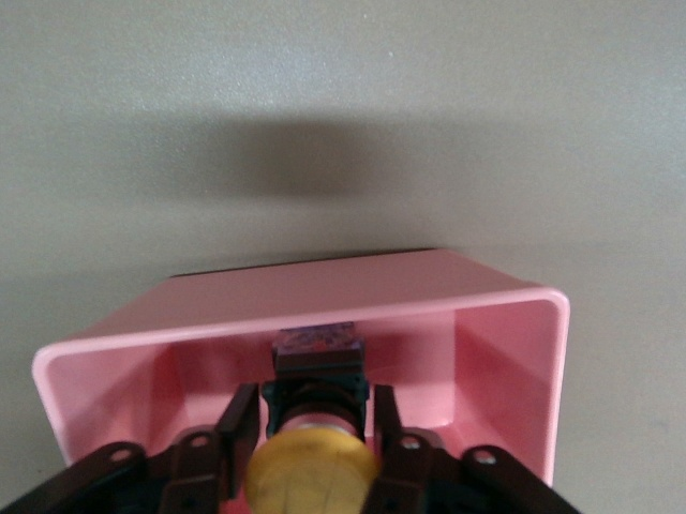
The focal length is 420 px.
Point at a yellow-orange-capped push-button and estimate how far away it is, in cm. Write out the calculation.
Location: (317, 470)
Endpoints: (247, 470), (377, 470)
Size in the image = 377 − 247 = 130 px
True size ≈ 3.5 cm
Distance from the camera = focal length × true size ÷ size in the image = 420 × 3.5 ÷ 130 = 11.3 cm
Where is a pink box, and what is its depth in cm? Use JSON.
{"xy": [467, 339], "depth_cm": 18.1}
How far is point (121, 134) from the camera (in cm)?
15.7
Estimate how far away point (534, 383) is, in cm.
13.5
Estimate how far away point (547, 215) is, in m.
0.185
